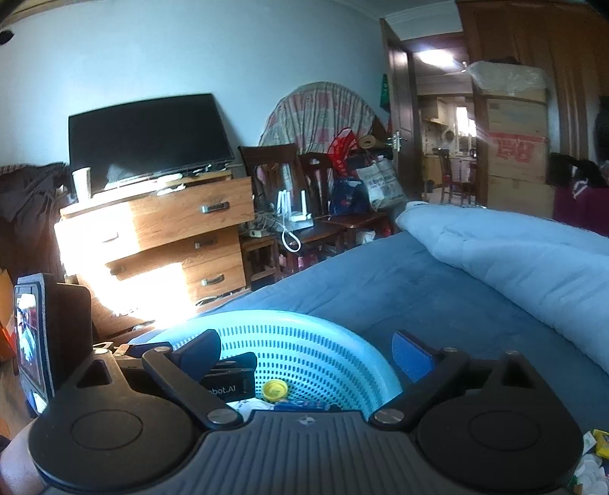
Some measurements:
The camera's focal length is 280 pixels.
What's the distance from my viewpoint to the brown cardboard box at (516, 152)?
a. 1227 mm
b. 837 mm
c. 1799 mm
a
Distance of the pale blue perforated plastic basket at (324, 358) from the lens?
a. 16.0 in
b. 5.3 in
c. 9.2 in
a
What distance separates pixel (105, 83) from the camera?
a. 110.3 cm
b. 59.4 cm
a
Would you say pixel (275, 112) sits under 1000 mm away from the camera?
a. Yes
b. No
b
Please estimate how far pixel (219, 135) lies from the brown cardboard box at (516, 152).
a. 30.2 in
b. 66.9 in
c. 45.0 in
b
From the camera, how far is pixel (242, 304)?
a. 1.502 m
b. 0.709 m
b
